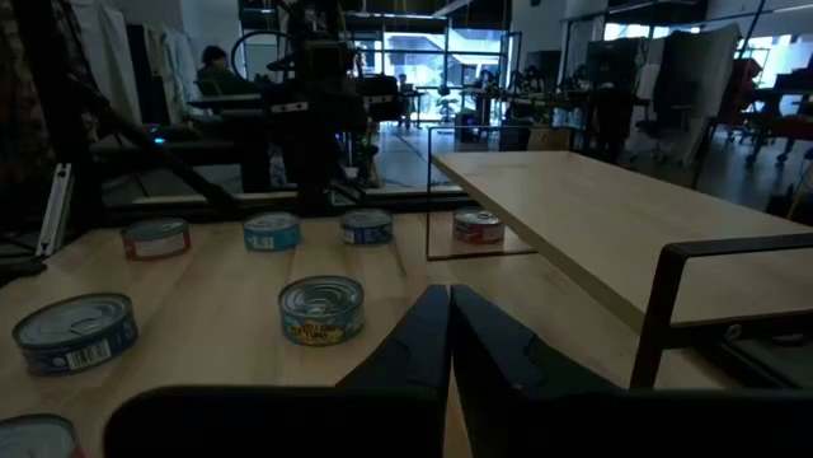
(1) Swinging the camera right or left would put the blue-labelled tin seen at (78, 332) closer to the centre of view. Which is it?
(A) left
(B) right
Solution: A
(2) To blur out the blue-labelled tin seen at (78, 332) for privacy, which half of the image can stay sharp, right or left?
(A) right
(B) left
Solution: A
